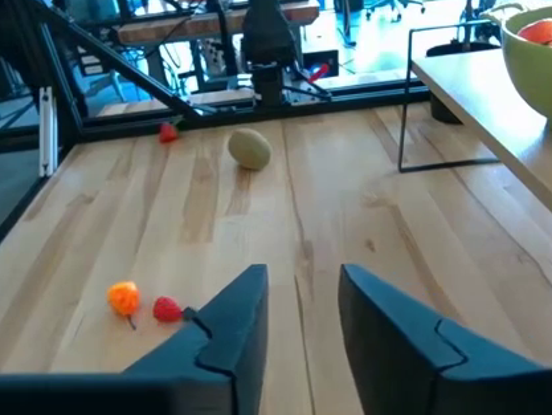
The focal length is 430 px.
Let me know the depth of point (45, 29).
Options: 68 cm | 117 cm | 23 cm | 40 cm
=> 68 cm
Of point (550, 123) and point (393, 32), which lies nearer to the camera?
Options: point (550, 123) | point (393, 32)
=> point (550, 123)
Taking depth into account, what's the distance between point (550, 123) and point (45, 29)?
Options: 147 cm | 71 cm
=> 71 cm
Which lies at a shorter distance from the camera: point (538, 134) or point (278, 316)?
Options: point (278, 316) | point (538, 134)
=> point (538, 134)
